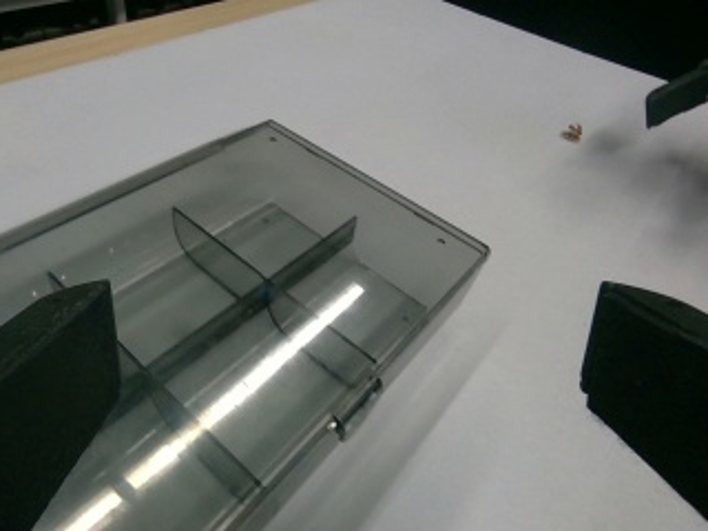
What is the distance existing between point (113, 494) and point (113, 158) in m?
0.19

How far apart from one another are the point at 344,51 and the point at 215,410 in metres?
0.36

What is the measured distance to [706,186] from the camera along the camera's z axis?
0.37 metres

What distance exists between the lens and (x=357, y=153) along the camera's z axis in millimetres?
320

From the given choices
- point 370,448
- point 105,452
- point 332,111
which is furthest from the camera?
point 332,111

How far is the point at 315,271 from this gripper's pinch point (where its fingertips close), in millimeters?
120

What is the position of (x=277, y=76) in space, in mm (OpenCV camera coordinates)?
(-61, -151, 378)

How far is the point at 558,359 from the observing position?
230mm

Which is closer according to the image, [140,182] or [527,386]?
[140,182]

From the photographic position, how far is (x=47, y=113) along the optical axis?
289 mm

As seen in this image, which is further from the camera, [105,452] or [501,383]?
[501,383]

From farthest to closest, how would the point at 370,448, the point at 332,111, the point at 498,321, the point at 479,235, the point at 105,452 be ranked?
the point at 332,111 → the point at 479,235 → the point at 498,321 → the point at 370,448 → the point at 105,452

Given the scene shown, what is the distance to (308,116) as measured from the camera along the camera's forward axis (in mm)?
344

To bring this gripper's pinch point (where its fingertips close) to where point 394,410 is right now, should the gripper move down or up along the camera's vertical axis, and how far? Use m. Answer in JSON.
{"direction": "down", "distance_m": 0.051}

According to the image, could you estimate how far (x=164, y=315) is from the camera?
20.2 centimetres

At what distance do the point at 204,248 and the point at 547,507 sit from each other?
0.557 ft

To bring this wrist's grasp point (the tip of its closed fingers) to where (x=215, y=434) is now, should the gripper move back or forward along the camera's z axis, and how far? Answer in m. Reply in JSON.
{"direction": "forward", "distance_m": 0.058}

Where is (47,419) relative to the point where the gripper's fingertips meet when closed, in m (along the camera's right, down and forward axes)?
(-0.042, 0.014, -0.050)

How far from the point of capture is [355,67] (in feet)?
1.36

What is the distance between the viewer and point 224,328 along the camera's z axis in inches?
7.53

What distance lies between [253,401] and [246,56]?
31.3 cm

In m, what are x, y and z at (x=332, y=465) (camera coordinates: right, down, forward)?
(-0.008, 0.073, 0.174)

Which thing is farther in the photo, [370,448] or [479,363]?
[479,363]

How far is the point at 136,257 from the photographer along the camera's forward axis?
0.21 metres

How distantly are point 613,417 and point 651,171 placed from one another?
351mm

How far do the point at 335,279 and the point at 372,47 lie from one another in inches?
11.97

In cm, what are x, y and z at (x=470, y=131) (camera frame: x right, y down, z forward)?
(8.6, -10.0, 36.9)
